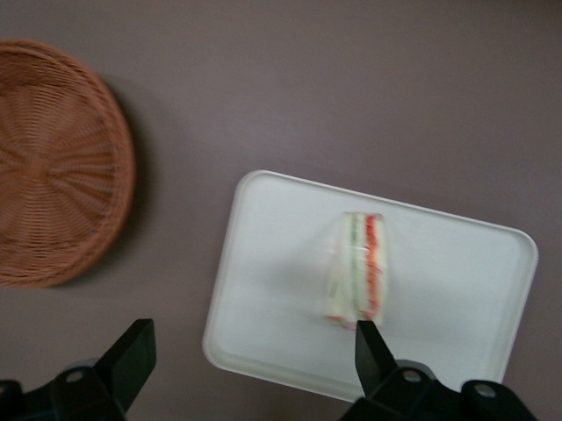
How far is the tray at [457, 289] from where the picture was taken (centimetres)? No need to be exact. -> Roughly 43 cm from the viewpoint.
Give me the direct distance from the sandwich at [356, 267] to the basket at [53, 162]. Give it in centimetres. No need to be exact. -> Looks like 40 cm.
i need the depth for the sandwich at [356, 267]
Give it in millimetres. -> Depth: 374 mm.
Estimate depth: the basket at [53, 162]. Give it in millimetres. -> I'd say 436 mm.
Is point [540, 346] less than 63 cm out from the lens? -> Yes
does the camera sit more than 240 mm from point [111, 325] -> Yes
